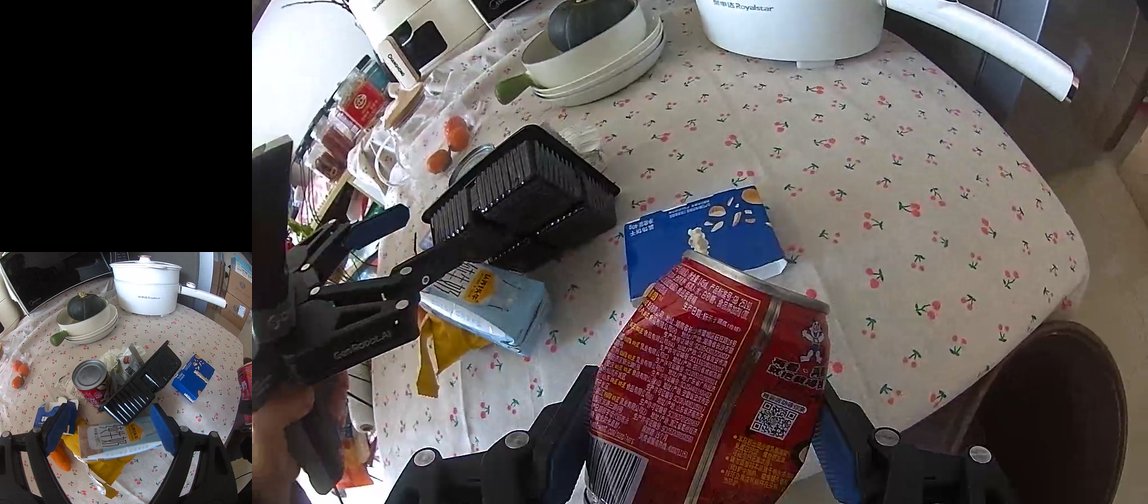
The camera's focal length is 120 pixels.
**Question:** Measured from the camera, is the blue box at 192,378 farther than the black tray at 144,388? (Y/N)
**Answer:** Y

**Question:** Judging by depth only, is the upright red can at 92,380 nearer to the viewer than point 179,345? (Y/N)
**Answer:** Y

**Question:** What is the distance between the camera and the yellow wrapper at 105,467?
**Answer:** 13.6 centimetres

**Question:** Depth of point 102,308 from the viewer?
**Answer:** 26.8 centimetres

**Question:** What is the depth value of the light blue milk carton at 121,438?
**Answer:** 13.7 centimetres

